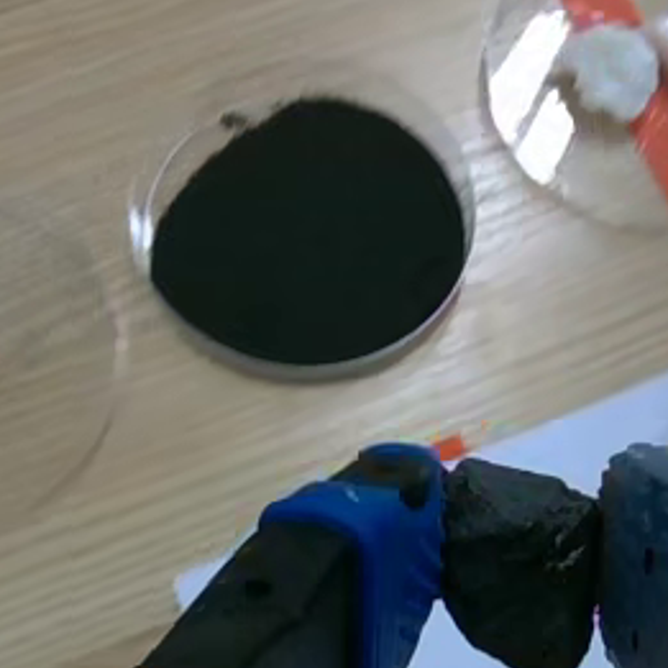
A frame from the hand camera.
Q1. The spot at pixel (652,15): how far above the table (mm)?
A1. 0

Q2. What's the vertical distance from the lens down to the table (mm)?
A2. 247

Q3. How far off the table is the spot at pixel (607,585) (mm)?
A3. 107

